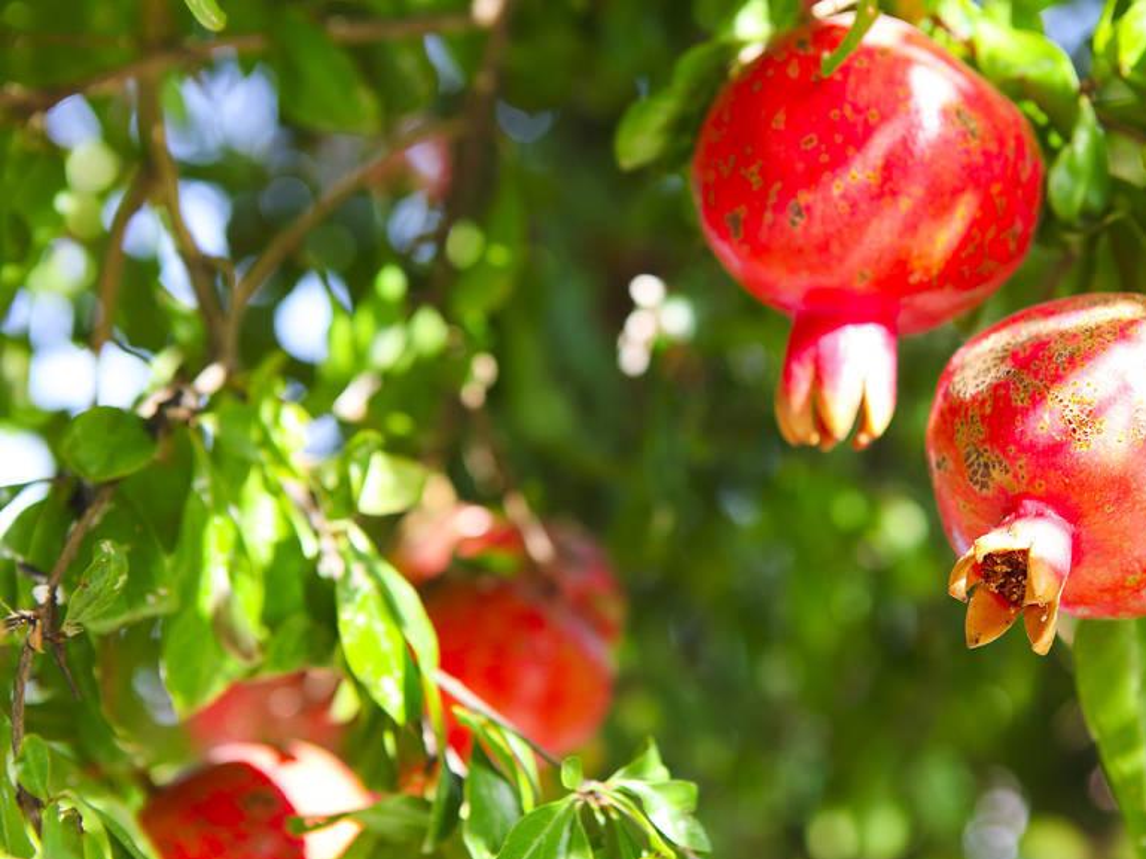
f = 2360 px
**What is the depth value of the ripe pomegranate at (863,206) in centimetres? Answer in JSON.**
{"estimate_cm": 55.5}

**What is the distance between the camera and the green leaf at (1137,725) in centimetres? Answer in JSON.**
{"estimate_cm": 58.2}

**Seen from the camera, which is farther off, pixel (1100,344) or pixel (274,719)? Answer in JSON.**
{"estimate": "pixel (274,719)"}

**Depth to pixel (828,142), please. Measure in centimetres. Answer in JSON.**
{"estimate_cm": 55.6}

